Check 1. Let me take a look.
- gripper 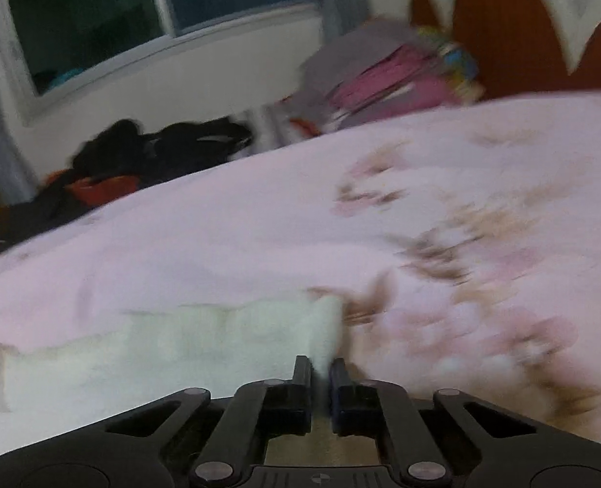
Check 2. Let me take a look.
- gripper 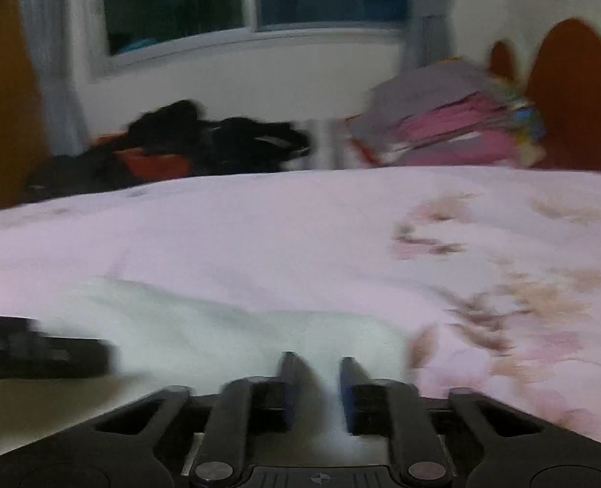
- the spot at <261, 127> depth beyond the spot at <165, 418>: 1029 mm.
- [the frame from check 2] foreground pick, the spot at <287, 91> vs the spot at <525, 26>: The spot at <525, 26>.
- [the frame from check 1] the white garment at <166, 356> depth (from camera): 182 mm.
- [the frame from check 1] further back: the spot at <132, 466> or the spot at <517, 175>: The spot at <517, 175>.
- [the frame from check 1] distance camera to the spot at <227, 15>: 1444 mm.
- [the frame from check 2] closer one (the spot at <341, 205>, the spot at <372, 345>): The spot at <372, 345>.
